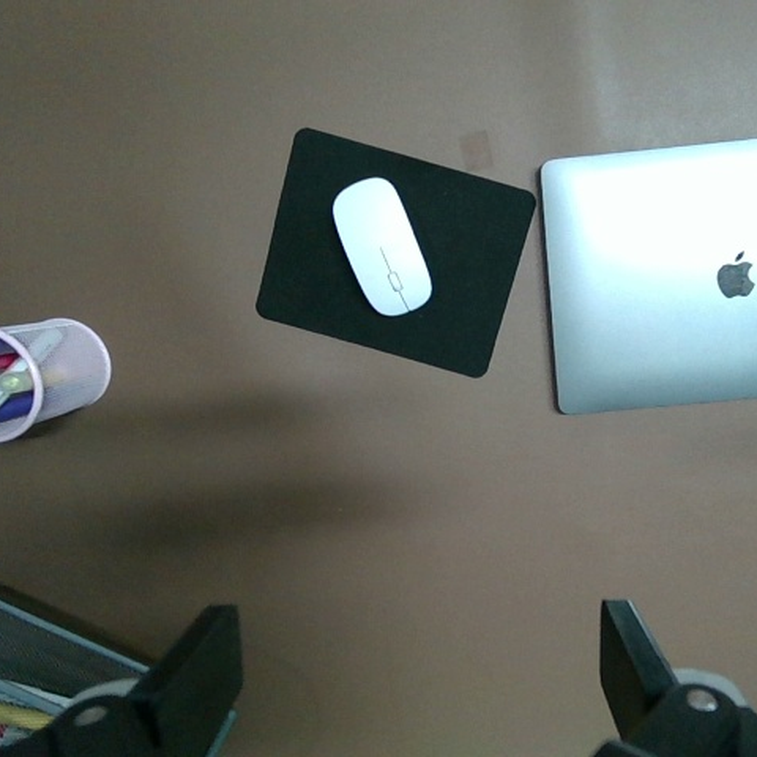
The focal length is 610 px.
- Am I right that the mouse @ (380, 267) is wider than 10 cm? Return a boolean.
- false
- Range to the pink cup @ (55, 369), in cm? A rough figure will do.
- That's 47 cm.
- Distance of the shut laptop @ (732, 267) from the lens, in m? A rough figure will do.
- Roughly 0.50 m from the viewpoint.
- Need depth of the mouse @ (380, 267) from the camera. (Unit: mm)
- Roughly 494 mm from the viewpoint.
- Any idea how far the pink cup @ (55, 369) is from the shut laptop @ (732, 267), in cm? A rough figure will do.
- About 55 cm apart.
